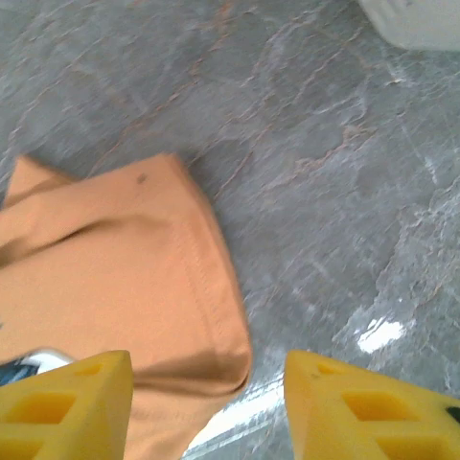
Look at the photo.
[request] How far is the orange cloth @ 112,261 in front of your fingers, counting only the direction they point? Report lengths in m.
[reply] 0.065 m
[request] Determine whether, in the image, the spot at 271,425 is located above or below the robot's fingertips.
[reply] Below
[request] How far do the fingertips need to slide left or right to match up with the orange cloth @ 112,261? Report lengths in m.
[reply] Left by 0.040 m
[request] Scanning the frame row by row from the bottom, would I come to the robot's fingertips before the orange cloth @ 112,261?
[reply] Yes
